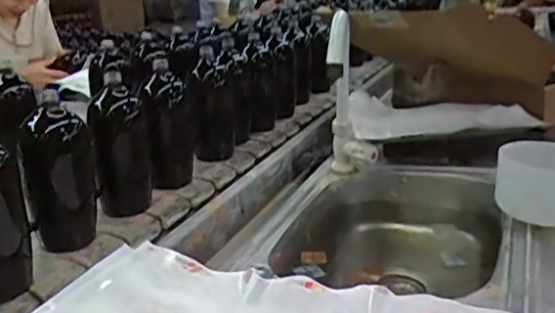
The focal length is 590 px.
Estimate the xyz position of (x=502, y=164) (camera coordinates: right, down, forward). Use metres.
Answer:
(0.321, 0.012, 0.842)

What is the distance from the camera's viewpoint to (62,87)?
5.337 ft

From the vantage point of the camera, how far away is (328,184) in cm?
105.4

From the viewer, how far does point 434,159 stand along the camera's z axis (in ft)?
3.50

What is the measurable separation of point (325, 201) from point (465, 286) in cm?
32.8

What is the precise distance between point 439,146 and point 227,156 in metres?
0.39

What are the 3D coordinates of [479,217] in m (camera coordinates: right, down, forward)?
(0.346, 0.105, 1.013)

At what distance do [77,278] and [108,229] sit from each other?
0.14 meters

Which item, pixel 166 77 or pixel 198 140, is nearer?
pixel 166 77

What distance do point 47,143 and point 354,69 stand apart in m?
1.57

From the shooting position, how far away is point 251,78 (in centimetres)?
123.4

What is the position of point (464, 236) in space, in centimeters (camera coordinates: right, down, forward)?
(31.1, 13.2, 98.2)

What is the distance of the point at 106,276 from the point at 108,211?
24.5 centimetres

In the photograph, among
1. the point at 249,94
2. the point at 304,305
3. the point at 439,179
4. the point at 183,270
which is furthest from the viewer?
the point at 249,94

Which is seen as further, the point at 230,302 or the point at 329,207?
the point at 329,207

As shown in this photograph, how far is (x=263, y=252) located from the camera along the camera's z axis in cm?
79.0

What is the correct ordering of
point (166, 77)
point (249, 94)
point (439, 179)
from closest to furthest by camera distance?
point (166, 77) < point (439, 179) < point (249, 94)

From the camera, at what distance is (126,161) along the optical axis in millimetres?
860

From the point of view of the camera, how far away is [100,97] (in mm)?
852

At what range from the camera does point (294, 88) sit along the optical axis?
146.0cm

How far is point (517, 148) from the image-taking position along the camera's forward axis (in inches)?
32.80

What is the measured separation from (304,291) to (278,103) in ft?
2.53
